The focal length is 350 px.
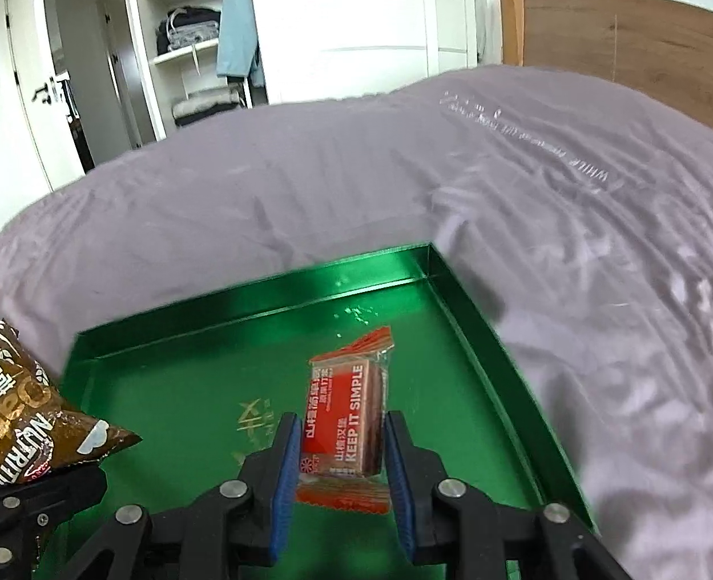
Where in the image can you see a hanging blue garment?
(237,18)

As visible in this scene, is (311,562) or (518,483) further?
(518,483)

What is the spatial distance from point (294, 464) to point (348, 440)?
0.02 metres

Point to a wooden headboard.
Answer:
(637, 46)

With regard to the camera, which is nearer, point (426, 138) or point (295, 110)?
point (426, 138)

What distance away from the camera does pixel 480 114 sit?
62.9 centimetres

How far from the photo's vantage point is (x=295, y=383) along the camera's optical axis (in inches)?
8.17

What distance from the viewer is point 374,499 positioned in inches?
3.88

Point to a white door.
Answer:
[37, 92]

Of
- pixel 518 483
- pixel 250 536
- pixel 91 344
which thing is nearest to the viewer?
pixel 250 536

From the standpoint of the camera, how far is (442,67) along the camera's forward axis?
4.208 ft

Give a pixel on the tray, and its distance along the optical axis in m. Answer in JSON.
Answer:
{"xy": [500, 383], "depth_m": 0.182}

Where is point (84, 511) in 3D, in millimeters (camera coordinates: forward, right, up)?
(137, -170, -132)

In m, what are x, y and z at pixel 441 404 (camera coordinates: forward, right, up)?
(0.188, 0.049, -0.063)

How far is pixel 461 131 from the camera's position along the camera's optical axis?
548mm

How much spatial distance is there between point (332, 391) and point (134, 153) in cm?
103.0

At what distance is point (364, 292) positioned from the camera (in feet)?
0.87

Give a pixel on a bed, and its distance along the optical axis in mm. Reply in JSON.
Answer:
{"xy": [580, 235], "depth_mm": 284}

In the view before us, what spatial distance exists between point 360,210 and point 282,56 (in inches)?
46.10

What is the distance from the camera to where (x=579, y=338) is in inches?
7.56

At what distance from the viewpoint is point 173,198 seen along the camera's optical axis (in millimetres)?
428

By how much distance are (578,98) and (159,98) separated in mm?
1386

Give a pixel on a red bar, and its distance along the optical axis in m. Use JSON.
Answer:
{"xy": [346, 423], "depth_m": 0.106}
